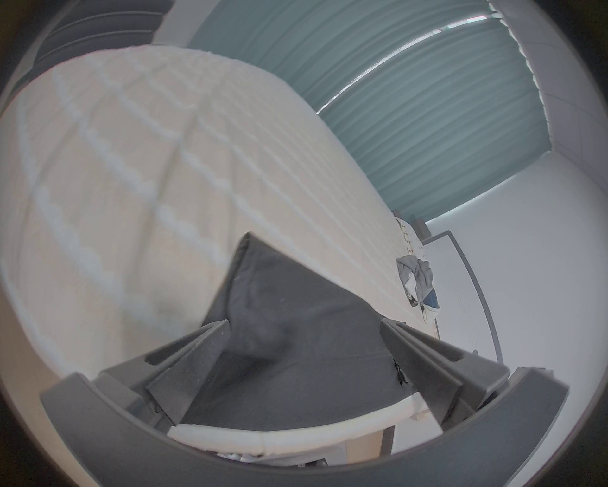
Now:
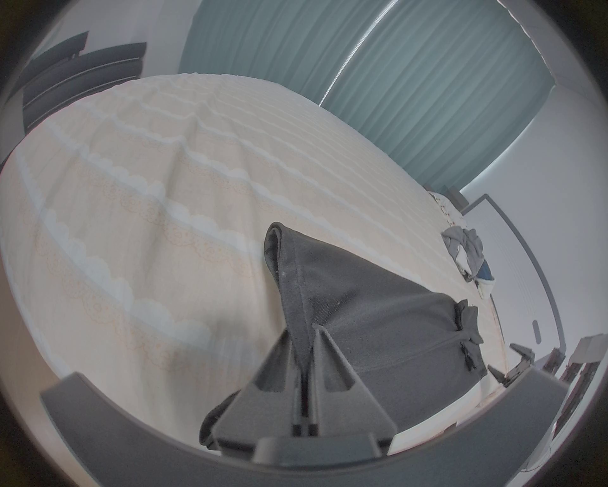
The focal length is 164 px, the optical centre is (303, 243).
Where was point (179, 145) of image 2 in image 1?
[174, 142]
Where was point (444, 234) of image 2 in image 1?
[399, 260]
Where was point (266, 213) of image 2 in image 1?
[241, 226]
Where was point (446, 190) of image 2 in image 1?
[413, 219]
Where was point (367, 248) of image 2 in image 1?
[322, 268]
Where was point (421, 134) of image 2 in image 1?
[404, 164]
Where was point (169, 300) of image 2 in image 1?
[153, 295]
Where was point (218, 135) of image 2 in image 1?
[212, 137]
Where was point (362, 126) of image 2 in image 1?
[351, 142]
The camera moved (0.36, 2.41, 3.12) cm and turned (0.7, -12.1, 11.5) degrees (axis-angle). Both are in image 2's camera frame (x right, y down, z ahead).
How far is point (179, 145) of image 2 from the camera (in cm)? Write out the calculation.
In image 1: (174, 142)
Lens distortion: too large to triangulate
Depth: about 14.0 cm
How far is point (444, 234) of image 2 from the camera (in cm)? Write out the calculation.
In image 1: (399, 260)
Lens distortion: too large to triangulate
Depth: about 55.1 cm
